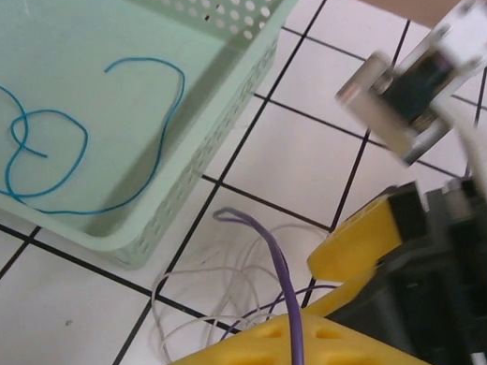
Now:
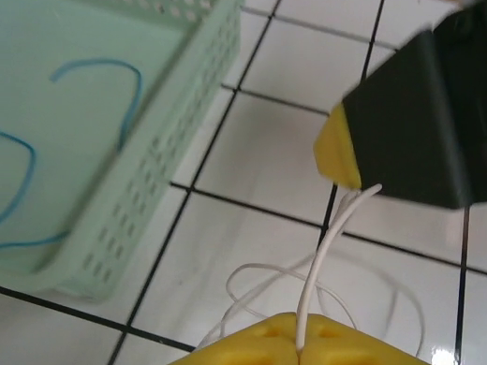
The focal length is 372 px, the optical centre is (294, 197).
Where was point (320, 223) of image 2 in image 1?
[328, 225]
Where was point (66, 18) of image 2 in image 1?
[122, 16]
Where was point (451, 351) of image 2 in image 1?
hidden
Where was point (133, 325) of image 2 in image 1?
[160, 293]
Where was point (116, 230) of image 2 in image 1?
[159, 210]
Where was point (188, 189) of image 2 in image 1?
[217, 182]
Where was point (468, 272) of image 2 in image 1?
hidden
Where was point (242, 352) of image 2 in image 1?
on the gripper
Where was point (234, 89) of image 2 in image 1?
[265, 98]
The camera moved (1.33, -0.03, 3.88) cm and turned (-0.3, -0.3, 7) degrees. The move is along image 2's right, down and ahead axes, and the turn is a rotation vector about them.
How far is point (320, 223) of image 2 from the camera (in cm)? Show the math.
Match in image 1: (328, 225)
Lens distortion: small
With the camera's turn undone = (328, 225) rotated by (0.3, 0.3, -7) degrees = (333, 219)
Shift in x = 333 - 320 = 13 px
Pixels from centre = 333 - 294 = 39 px
Depth = (focal length * move right - pixels from centre * move ahead) / shift = (372 * 1.33 - 39 * 3.88) / 13 = (494.76 - 151.32) / 13 = 343.44 / 13 = 26.4 cm
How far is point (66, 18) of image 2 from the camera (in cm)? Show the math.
Match in image 1: (122, 16)
Lens distortion: small
With the camera's turn undone = (122, 16) rotated by (0.3, 0.3, -7) degrees = (103, 36)
Shift in x = 103 - 66 = 37 px
Pixels from centre = 103 - 294 = -191 px
Depth = (focal length * move right - pixels from centre * move ahead) / shift = (372 * 1.33 - (-191) * 3.88) / 37 = (494.76 - (-741.08)) / 37 = 1235.84 / 37 = 33.4 cm
